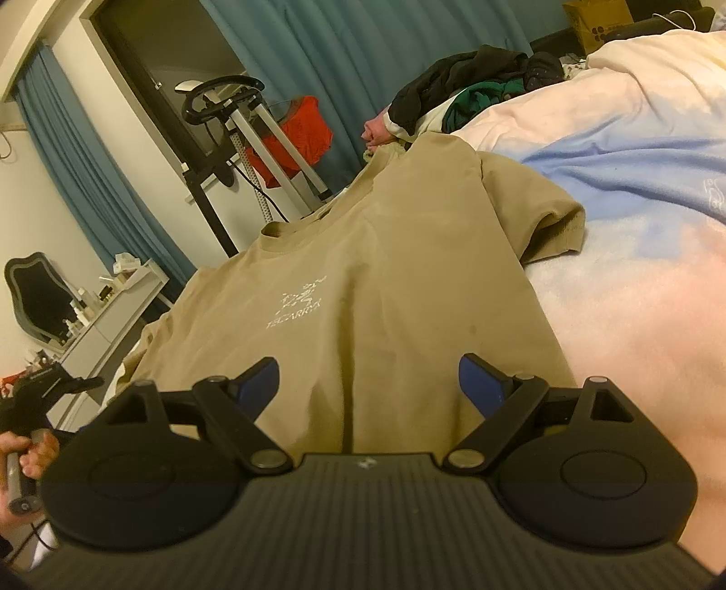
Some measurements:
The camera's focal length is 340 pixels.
front-most of the surface at [508, 135], the surface at [474, 43] - The surface at [508, 135]
farther object (the surface at [297, 177] | the surface at [436, 204]) - The surface at [297, 177]
the surface at [474, 43] distance from the surface at [573, 86] - 114.5 centimeters
real distance the surface at [297, 177] to the surface at [508, 135] - 92.5 centimeters
the surface at [573, 86] observed depth - 31.0 centimeters
the surface at [543, 139]/the surface at [116, 337] farther from lens - The surface at [116, 337]
the surface at [436, 204] to the surface at [543, 139] straight line - 14.9 centimeters
